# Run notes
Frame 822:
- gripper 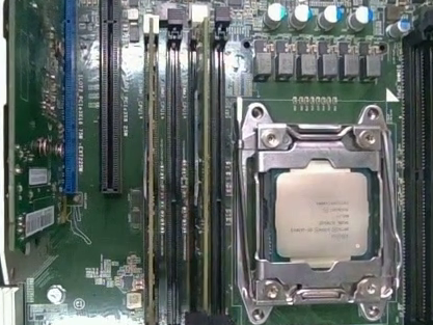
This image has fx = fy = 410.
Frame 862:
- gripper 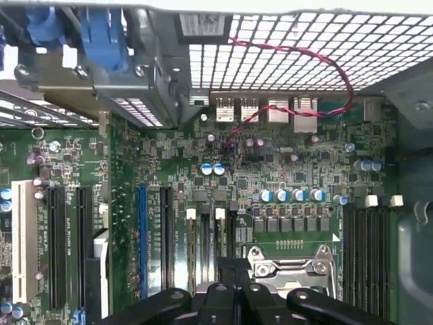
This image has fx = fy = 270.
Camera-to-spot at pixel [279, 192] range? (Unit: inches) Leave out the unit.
8.0
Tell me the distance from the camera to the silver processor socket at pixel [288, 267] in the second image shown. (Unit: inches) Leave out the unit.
8.2
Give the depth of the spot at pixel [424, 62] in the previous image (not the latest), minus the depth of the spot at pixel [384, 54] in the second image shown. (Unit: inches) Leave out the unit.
3.5
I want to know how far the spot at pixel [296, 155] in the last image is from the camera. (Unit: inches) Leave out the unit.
8.3
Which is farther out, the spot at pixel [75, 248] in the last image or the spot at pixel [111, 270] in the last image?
spot at pixel [75, 248] in the last image
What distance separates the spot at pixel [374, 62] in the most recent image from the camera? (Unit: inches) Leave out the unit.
5.0
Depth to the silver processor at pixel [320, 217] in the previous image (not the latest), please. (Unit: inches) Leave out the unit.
7.5
